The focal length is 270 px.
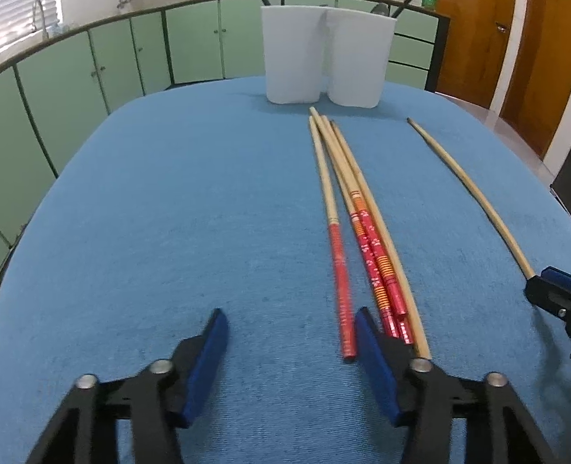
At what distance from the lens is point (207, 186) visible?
0.193 metres

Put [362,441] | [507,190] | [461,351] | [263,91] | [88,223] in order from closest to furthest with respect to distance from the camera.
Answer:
[362,441] → [461,351] → [88,223] → [507,190] → [263,91]

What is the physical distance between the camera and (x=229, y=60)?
1.762 meters

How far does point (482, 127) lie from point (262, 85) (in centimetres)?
34.8

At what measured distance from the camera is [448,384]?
0.203ft

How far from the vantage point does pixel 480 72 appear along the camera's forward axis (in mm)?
1809

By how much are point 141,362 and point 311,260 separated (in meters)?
0.105

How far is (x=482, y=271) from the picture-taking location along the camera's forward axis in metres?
0.142

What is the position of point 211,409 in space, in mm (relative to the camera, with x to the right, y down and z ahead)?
(-32, 75, 95)

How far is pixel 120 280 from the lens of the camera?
138 mm

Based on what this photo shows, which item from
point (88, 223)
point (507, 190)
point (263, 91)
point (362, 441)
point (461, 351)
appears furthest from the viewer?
point (263, 91)

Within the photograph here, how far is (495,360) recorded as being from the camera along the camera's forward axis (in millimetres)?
102

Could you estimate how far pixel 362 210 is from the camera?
0.163 metres

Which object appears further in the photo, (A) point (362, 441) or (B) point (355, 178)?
(B) point (355, 178)

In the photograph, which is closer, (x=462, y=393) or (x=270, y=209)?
(x=462, y=393)

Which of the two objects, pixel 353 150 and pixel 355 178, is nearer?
pixel 355 178

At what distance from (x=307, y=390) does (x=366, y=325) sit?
3.9 cm

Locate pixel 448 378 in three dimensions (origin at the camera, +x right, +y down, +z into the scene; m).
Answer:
(0.051, 0.045, 0.064)

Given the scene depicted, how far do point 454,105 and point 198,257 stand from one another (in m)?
0.476

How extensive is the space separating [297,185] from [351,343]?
11.8 centimetres

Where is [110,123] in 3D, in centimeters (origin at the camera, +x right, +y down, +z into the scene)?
(-24.3, -15.3, 29.7)

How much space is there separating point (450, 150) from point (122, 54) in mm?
1842

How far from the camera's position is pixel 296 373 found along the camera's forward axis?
108 mm
